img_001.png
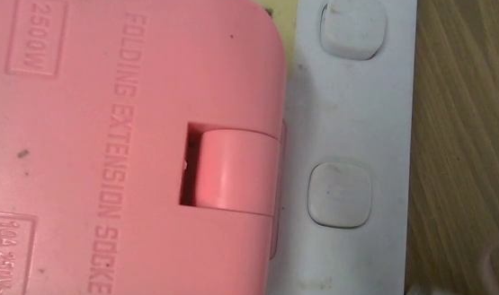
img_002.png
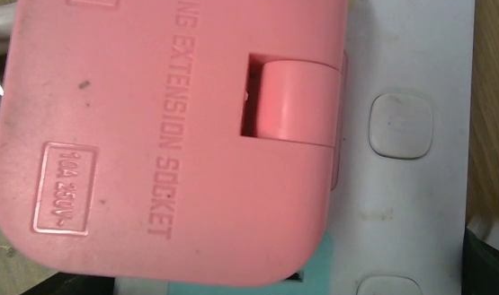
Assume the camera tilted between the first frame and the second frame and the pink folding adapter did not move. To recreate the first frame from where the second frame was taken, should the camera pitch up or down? up
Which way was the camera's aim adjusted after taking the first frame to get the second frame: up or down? down
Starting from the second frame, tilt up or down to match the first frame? up
